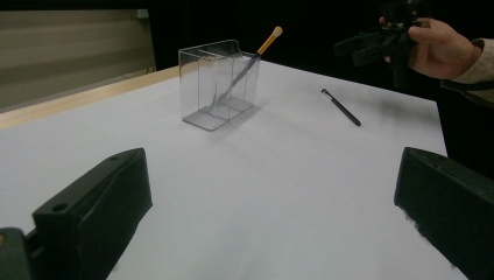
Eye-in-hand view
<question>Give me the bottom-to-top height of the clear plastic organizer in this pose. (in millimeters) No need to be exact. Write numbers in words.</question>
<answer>ninety-nine millimetres</answer>
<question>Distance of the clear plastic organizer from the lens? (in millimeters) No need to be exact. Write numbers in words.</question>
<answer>three hundred twenty-six millimetres</answer>
